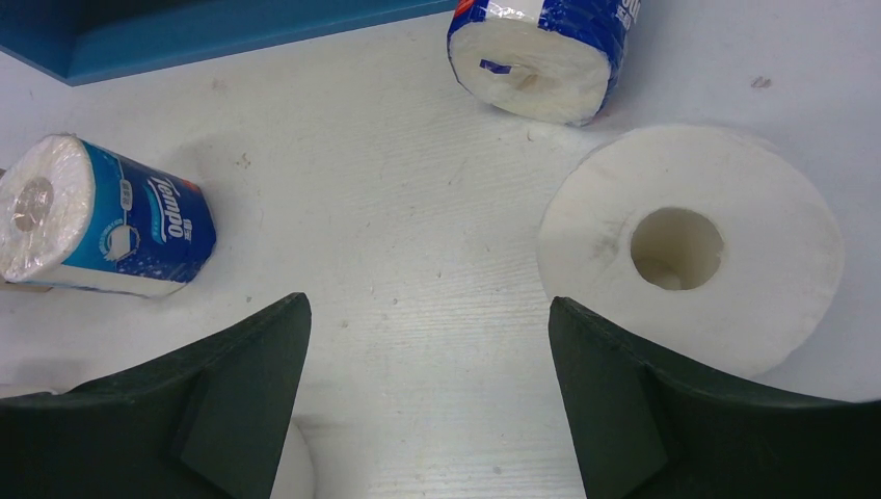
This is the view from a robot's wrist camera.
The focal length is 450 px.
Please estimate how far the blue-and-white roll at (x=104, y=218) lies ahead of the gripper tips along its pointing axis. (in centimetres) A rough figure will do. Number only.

13

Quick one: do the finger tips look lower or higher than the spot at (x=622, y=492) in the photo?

higher

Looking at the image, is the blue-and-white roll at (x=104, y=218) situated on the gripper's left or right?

left

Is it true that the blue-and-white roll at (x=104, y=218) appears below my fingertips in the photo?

no

